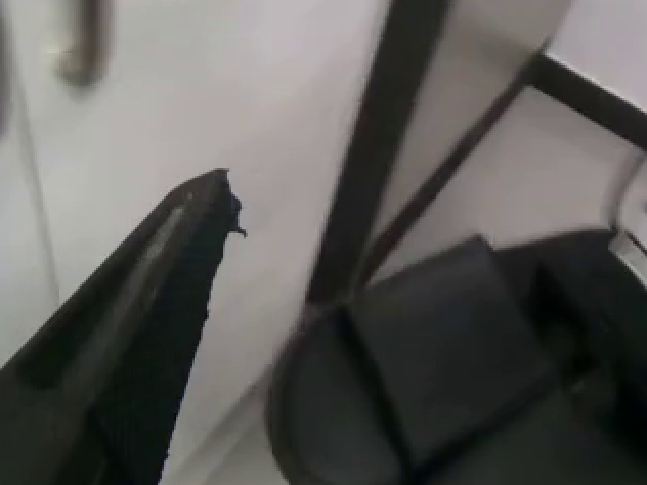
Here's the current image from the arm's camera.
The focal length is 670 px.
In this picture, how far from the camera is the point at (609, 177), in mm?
1276 mm

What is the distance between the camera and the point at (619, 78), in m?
1.297 m

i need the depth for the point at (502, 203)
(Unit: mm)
1174 mm

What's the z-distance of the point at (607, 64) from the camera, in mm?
1294 mm

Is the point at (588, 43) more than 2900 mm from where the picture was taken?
No

